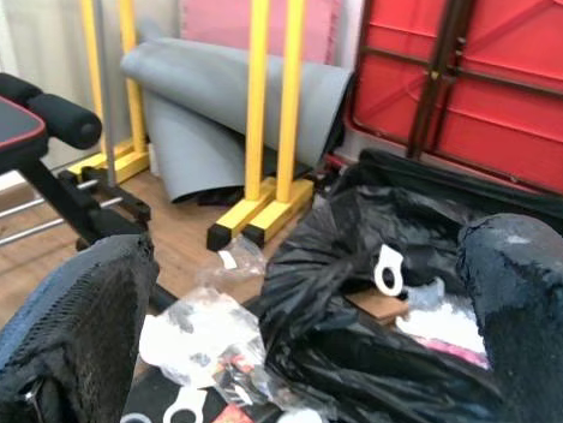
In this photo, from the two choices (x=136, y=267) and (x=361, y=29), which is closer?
(x=136, y=267)

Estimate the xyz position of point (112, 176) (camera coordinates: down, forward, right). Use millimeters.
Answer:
(-95, 1282, -453)

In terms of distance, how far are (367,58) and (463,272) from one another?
1269mm

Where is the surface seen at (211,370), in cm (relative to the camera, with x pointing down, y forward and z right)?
(29.2, 90.3, -12.9)

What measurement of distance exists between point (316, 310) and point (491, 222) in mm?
730

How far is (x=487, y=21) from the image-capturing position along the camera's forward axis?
1080 mm

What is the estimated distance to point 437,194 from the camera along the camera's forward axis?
970 millimetres

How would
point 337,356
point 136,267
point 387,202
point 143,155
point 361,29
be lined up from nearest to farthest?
1. point 136,267
2. point 337,356
3. point 387,202
4. point 361,29
5. point 143,155

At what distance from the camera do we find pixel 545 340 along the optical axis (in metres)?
0.074

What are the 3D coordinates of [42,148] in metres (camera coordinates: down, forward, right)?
(-0.088, 0.659, -0.332)

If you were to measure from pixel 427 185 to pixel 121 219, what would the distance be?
595mm

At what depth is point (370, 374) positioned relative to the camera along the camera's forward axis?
789 millimetres

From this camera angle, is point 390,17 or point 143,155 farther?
point 143,155

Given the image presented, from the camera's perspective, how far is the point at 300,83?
1230 millimetres

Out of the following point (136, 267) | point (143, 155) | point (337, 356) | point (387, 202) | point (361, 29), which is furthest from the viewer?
point (143, 155)

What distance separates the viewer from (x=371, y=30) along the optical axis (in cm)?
125.1

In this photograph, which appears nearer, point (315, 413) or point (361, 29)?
point (315, 413)

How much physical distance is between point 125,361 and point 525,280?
0.069 meters

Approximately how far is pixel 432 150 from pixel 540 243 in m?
1.248

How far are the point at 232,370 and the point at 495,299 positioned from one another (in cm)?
87.1

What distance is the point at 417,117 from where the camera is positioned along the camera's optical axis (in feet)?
3.966

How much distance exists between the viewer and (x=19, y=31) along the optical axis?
1232 millimetres

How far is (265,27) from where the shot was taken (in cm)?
108.2
